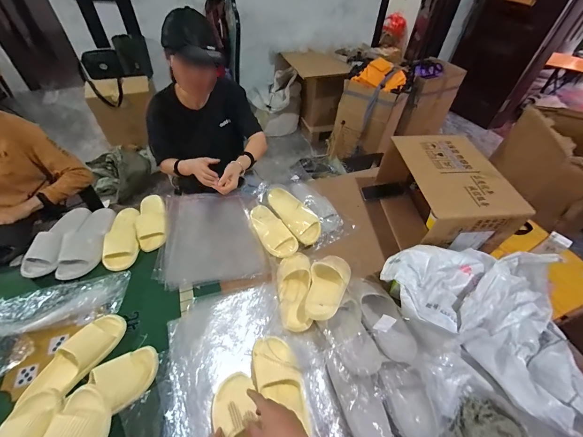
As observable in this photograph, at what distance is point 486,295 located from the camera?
59.7 centimetres

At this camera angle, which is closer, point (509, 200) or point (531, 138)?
point (509, 200)

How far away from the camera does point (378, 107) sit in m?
1.64

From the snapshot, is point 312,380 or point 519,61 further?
point 519,61

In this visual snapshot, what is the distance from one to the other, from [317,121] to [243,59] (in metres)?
0.75

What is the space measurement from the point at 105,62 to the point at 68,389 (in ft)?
6.61

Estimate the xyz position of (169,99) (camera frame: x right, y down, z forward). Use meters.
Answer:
(-0.444, -0.432, 0.958)

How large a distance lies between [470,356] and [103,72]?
8.004 feet

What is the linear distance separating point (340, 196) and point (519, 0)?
2.10 meters

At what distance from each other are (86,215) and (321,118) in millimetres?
1795

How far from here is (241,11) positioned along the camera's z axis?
188.2 centimetres

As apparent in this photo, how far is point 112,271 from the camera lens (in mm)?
812

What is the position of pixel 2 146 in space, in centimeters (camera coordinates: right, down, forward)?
(-94.3, -23.6, 86.1)

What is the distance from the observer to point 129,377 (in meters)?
0.61

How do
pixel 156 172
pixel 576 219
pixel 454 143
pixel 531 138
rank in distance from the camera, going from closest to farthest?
pixel 454 143, pixel 576 219, pixel 531 138, pixel 156 172

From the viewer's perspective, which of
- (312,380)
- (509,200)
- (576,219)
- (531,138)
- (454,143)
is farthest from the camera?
(531,138)

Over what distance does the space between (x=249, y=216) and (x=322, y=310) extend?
1.411 feet

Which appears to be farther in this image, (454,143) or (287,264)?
(454,143)

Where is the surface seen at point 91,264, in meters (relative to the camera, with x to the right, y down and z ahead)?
(-0.628, 0.144, 0.830)

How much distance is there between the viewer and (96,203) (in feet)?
3.58

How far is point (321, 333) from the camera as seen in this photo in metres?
0.67

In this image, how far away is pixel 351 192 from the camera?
1.09 m

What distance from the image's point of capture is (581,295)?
858 millimetres
